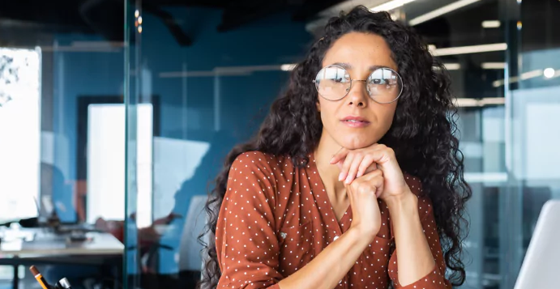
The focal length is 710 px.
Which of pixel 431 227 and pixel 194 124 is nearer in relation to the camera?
pixel 431 227

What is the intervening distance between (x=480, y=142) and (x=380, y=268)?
7.17 feet

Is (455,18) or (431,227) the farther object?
(455,18)

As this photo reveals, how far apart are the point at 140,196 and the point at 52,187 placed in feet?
1.43

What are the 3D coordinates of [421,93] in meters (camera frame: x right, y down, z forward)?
(0.36, -0.13, 1.81)

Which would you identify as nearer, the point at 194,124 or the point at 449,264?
the point at 449,264

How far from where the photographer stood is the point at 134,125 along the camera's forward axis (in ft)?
12.1

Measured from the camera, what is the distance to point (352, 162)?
4.71 feet

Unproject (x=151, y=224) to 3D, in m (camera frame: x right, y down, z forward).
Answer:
(-0.67, 0.42, 3.71)

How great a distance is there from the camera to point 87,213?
3.69m

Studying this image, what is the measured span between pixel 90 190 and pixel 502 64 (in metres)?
2.21

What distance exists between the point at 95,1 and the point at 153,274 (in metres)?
1.45

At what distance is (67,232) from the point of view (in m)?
3.66

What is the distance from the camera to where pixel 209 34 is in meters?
3.75

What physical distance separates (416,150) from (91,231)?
91.6 inches

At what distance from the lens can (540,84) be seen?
11.5 feet

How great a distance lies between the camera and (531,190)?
11.5 feet

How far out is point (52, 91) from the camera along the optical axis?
3648 mm

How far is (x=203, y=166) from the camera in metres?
3.74

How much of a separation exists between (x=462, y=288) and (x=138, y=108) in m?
1.93

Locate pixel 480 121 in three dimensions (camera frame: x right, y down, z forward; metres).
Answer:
(1.04, -0.12, 3.62)
